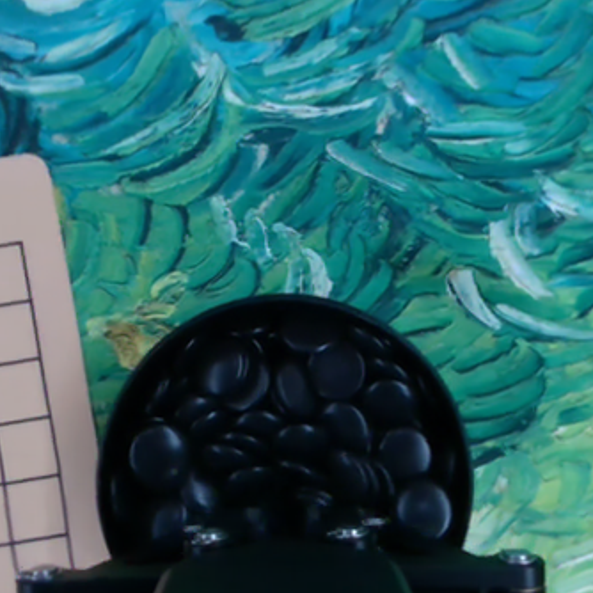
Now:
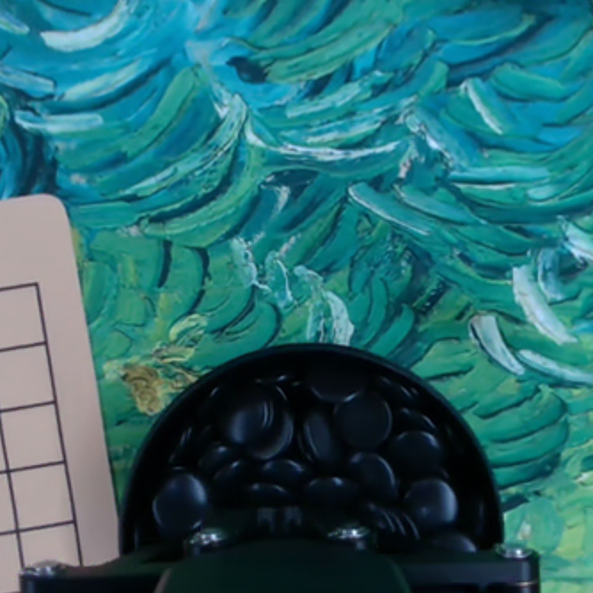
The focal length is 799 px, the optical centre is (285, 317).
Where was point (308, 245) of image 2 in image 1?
[286, 203]
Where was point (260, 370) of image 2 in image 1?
[236, 322]
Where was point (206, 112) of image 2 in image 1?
[185, 71]
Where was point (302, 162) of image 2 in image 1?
[280, 120]
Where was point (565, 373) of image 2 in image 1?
[542, 327]
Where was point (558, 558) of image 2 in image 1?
[534, 511]
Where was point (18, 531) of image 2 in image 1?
[5, 484]
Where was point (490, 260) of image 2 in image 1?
[467, 215]
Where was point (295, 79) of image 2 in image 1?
[272, 36]
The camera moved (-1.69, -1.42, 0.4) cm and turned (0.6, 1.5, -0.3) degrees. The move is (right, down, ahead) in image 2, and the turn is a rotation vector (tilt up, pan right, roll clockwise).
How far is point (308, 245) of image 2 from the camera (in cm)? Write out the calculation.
Same point in image 1: (286, 203)
Lens distortion: small
With the camera's turn undone = (286, 203) rotated by (-0.6, -1.5, 0.3) degrees = (266, 211)
Parallax in x = 266 − 308 = -42 px
Pixels from centre = 266 − 285 = -19 px
Depth = (focal length × move right − pixels from centre × move ahead) ÷ parallax = (799 × (-1.69) − (-19) × 0.4) ÷ (-42) = (-1350.31 − (-7.6)) ÷ (-42) = -1342.71 ÷ (-42) = 32.0 cm
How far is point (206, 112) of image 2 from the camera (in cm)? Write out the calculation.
Same point in image 1: (185, 71)
Lens distortion: small
With the camera's turn undone = (185, 71) rotated by (-0.6, -1.5, 0.3) degrees = (165, 79)
Parallax in x = 165 − 206 = -41 px
Pixels from centre = 165 − 285 = -120 px
Depth = (focal length × move right − pixels from centre × move ahead) ÷ parallax = (799 × (-1.69) − (-120) × 0.4) ÷ (-41) = (-1350.31 − (-48)) ÷ (-41) = -1302.31 ÷ (-41) = 31.8 cm
